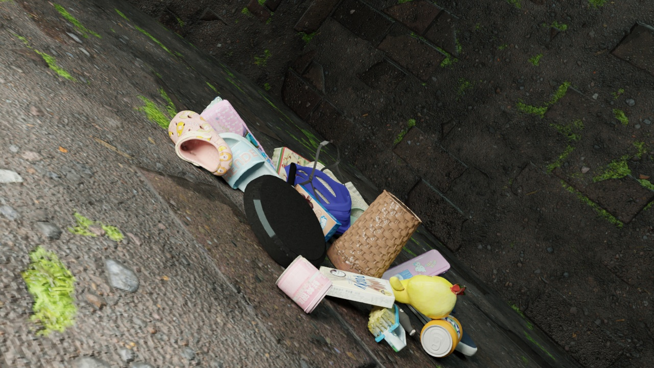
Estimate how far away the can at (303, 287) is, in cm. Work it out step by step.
Opposite edges: (286, 267), (321, 300)
Real span across the line of sight ~ 8.1 cm
Apparent span = sqrt((321 - 286)**2 + (300 - 267)**2) = 48 px
Focal length ~ 470 px
Distance = focal length * real span / apparent span = 470 * 8.1 / 48 = 79.3 cm
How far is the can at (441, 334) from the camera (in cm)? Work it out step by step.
Opposite edges: (420, 335), (462, 335)
Real span across the line of sight ~ 9.6 cm
Apparent span = 462 - 420 = 42 px
Distance = focal length * real span / apparent span = 470 * 9.6 / 42 = 107.4 cm
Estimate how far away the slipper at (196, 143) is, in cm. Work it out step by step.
Opposite edges: (172, 118), (225, 172)
Real span across the line of sight ~ 16.5 cm
Apparent span = sqrt((225 - 172)**2 + (172 - 118)**2) = 76 px
Distance = focal length * real span / apparent span = 470 * 16.5 / 76 = 102.0 cm
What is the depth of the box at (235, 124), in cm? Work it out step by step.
Opposite edges: (210, 103), (274, 169)
Real span across the line of sight ~ 22.6 cm
Apparent span = sqrt((274 - 210)**2 + (169 - 103)**2) = 92 px
Distance = focal length * real span / apparent span = 470 * 22.6 / 92 = 115.5 cm
